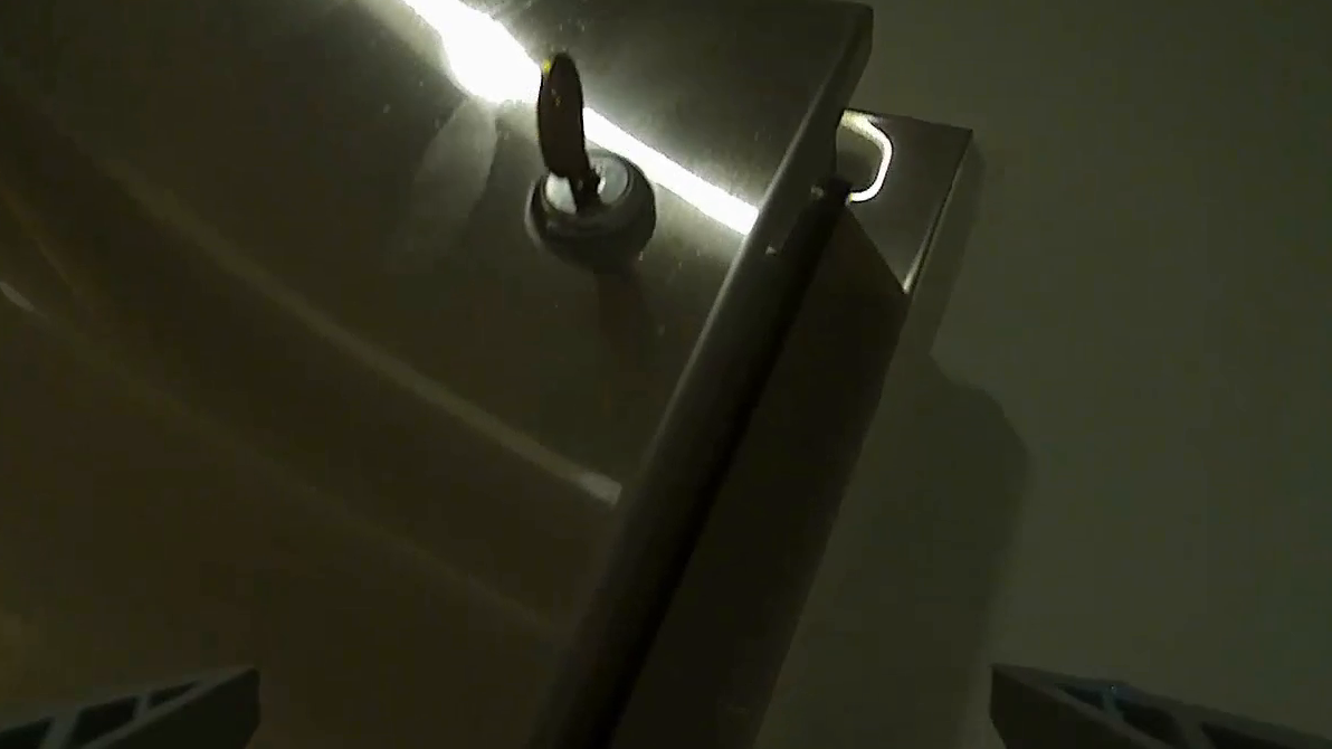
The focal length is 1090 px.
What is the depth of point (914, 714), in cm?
19.3
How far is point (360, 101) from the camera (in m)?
0.23
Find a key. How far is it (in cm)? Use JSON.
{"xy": [560, 119], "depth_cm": 18.1}
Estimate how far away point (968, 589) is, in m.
0.21
